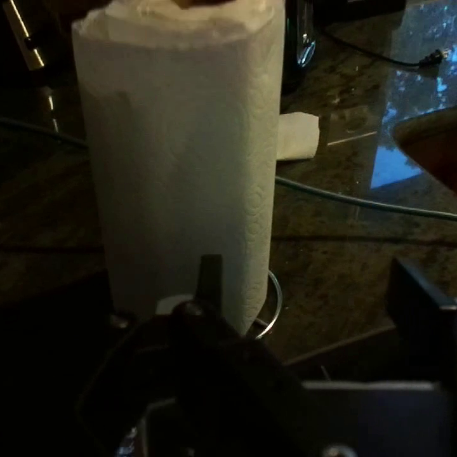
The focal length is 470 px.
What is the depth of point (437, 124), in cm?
71.8
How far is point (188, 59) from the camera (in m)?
0.249
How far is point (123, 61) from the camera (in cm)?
25.5
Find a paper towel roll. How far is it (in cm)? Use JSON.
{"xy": [180, 65], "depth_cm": 25.0}
